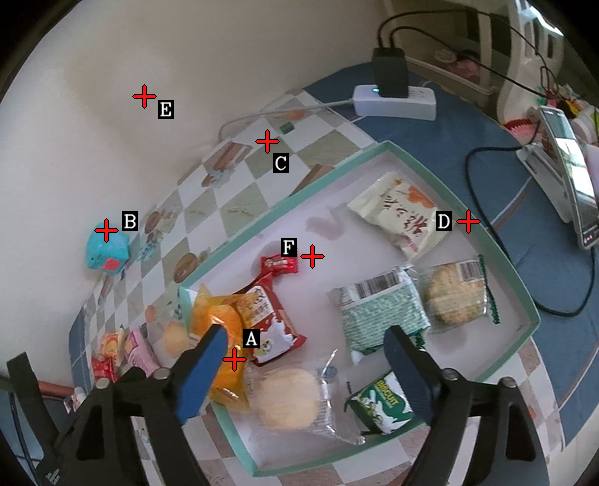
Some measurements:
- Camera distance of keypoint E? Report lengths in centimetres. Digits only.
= 22.5
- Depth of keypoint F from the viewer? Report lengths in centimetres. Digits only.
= 22.4
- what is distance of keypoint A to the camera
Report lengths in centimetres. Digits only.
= 17.4
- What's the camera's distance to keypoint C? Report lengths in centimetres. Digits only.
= 31.5
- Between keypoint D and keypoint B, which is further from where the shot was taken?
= keypoint B
